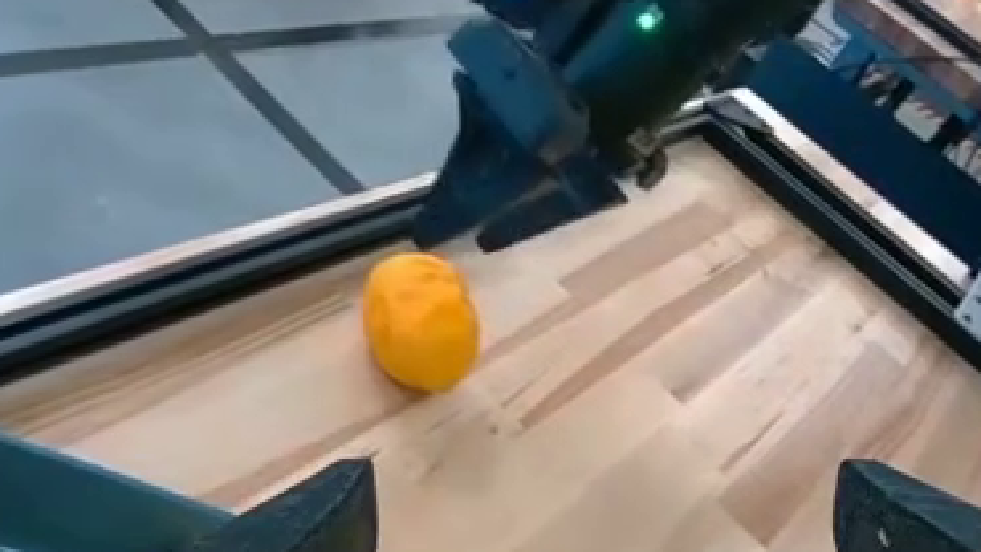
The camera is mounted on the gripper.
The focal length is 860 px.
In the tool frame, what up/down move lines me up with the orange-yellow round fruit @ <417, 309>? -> Down 6.4 centimeters
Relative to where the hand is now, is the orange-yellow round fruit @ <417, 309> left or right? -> Left
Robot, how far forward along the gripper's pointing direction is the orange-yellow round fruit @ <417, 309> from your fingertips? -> 29.7 centimeters
